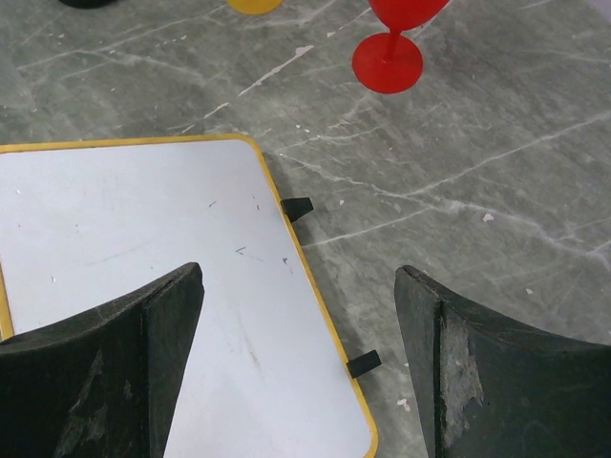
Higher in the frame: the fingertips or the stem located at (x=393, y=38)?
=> the stem located at (x=393, y=38)
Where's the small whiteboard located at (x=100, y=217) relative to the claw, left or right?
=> left
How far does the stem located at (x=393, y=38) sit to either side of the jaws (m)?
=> right by 0.079
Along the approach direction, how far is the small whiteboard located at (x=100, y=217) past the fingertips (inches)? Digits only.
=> 3.5
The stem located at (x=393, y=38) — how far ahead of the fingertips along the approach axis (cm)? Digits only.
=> 28.2
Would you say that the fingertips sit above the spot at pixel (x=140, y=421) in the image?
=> yes
